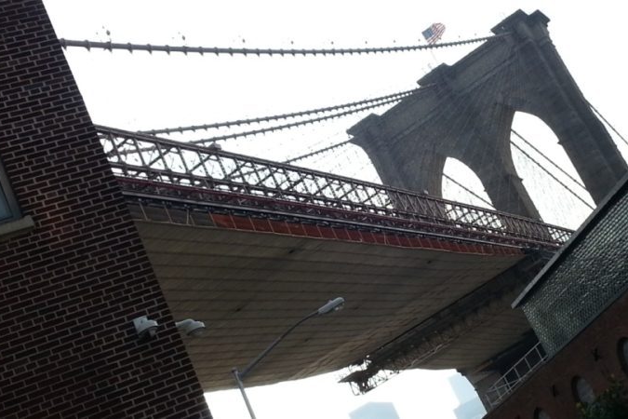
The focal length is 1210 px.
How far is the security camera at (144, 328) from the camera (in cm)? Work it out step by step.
Edges: (133, 326), (159, 326)
True size: about 26.0 cm
Apparent size = 159 - 133 = 26 px
Depth = focal length * true size / apparent size = 1210 * 26.0 / 26 = 1210.0 cm
